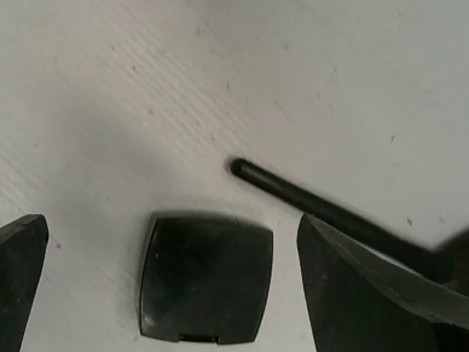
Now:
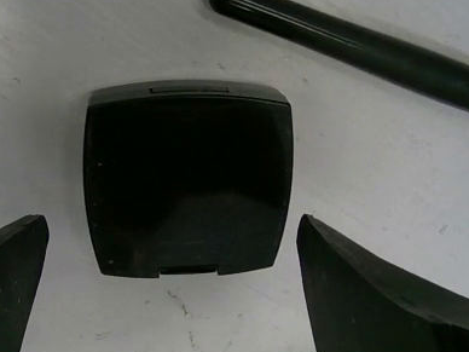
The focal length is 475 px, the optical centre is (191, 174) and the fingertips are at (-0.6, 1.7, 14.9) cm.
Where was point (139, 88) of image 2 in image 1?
[186, 213]
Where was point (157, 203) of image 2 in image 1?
[187, 285]
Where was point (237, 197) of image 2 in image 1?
[237, 286]
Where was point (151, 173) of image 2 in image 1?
[187, 264]
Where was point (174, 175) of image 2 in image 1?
[200, 267]
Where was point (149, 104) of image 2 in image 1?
[193, 221]
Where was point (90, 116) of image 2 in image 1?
[157, 224]
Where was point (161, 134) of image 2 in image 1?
[197, 240]
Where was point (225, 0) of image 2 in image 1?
[239, 169]
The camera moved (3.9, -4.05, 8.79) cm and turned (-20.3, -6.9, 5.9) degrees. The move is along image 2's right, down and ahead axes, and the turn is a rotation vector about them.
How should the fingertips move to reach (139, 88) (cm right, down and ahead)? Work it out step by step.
Match in image 1: (186, 213)
Lens distortion: small
Corrected for the turn = (186, 213) rotated by (20.3, 6.9, -5.9) degrees = (240, 38)
Parallax in x = 240 - 139 = 101 px
Pixels from centre = 240 - 191 = 49 px
Depth = (focal length * move right - pixels from centre * move ahead) / parallax = (475 * 3.9 - 49 * 8.79) / 101 = (1852.5 - 430.71) / 101 = 1421.79 / 101 = 14.1 cm
Right of the camera = (x - centre x) * depth / focal length = (139 - 191) * 14.1 / 475 = -1.5 cm
Down from the camera = (y - centre y) * depth / focal length = (88 - 174) * 14.1 / 475 = -2.6 cm
Offset = (right, down, depth) - fingertips = (-1.5, -2.6, 14.1) - (-0.6, 1.7, 14.9) = (-0.9, -4.3, -0.8) cm
Between the fingers? no
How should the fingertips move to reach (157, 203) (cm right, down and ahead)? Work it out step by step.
Match in image 1: (187, 285)
Lens distortion: small
Corrected for the turn = (187, 285) rotated by (20.3, 6.9, -5.9) degrees = (247, 112)
Parallax in y = 112 - 203 = -91 px
Pixels from centre = 112 - 174 = -62 px
Depth = (focal length * move down - pixels from centre * move ahead) / parallax = (475 * (-4.05) - (-62) * 8.79) / (-91) = (-1923.75 - (-544.98)) / (-91) = -1378.77 / (-91) = 15.2 cm
Right of the camera = (x - centre x) * depth / focal length = (157 - 191) * 15.2 / 475 = -1.1 cm
Down from the camera = (y - centre y) * depth / focal length = (203 - 174) * 15.2 / 475 = 0.9 cm
Offset = (right, down, depth) - fingertips = (-1.1, 0.9, 15.2) - (-0.6, 1.7, 14.9) = (-0.5, -0.8, 0.3) cm
Between the fingers? maybe
